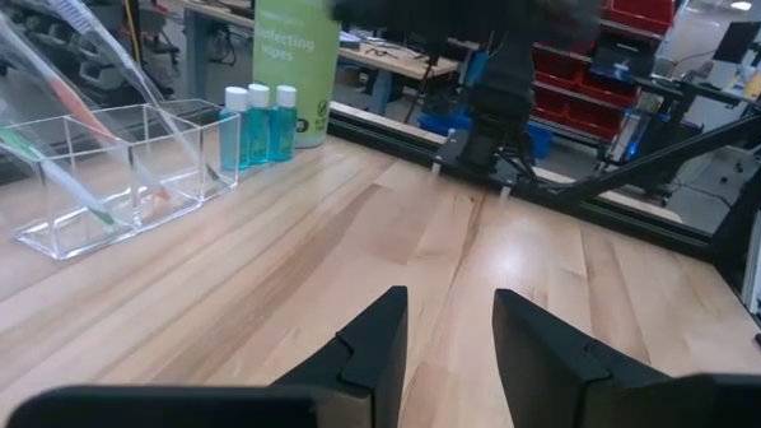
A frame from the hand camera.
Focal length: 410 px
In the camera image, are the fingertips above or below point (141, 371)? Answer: above
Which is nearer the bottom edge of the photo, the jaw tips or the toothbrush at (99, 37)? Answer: the jaw tips
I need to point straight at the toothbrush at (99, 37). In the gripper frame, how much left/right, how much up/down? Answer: 23.5 cm left and 8.7 cm up
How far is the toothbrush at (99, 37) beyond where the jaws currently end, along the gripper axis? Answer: 22.7 cm
